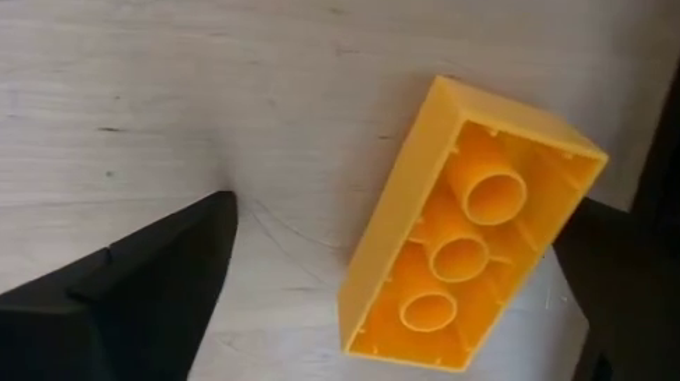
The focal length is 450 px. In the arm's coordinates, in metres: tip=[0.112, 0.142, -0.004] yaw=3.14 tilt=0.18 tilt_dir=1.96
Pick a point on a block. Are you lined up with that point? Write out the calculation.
Block: at (497, 169)
Spot straight below the gripper: (389, 209)
Gap right in the picture: about 0.016 m
Gap up in the picture: about 0.024 m
Picture right, in the arm's axes = (cos(yaw), sin(yaw)) = (cos(3.14), sin(3.14)) = (-1.000, 0.002)
Picture up, in the arm's axes = (-sin(yaw), cos(yaw)) = (-0.002, -1.000)
Move = gap right * picture right + gap up * picture up = 0.016 * (-1.000, 0.002) + 0.024 * (-0.002, -1.000) = (-0.016, -0.024) m
Target = tip + move = (0.112, 0.142) + (-0.016, -0.024) = (0.096, 0.118) m
Distance to move = sqrt((-0.016)^2 + (-0.024)^2) = 0.029 m
Lined up (within 0.02 m)? 0.029 >= 0.02, so no
